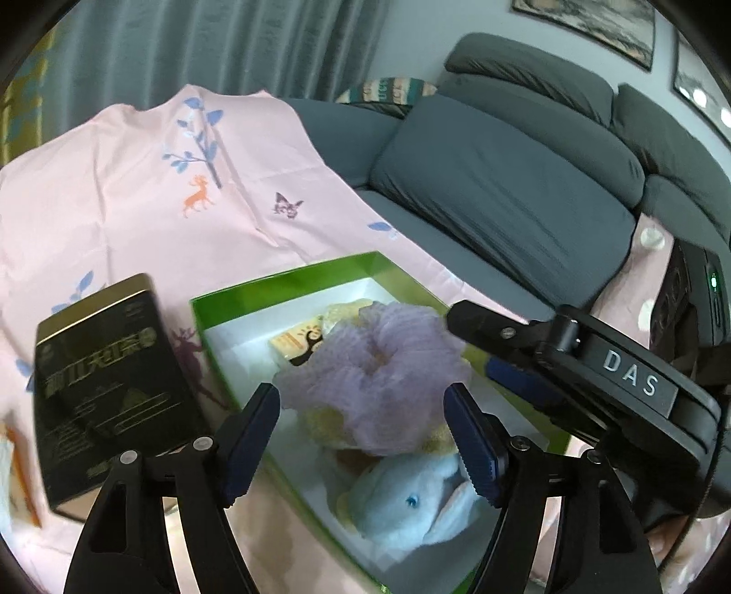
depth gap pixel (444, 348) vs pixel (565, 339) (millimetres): 82
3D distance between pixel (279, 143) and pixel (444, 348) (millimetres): 533
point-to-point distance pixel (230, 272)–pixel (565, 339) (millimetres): 351
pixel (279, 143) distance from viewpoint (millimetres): 480
